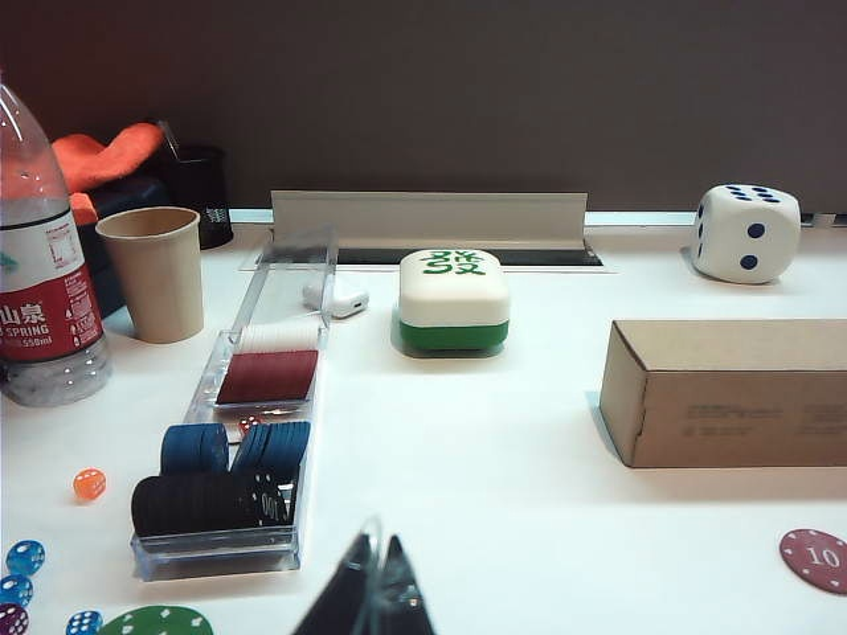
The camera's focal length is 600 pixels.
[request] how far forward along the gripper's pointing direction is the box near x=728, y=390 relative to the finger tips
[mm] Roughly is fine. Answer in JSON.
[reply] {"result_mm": 213}
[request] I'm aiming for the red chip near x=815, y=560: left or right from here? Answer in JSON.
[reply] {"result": "right"}
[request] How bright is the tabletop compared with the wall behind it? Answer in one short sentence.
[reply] The tabletop is brightly lit, while the wall behind it is dark.
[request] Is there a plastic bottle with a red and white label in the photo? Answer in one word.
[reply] Yes
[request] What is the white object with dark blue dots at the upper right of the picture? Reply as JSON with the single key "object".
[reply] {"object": "die"}
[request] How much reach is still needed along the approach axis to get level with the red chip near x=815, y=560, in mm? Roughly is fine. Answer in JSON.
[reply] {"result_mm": 140}
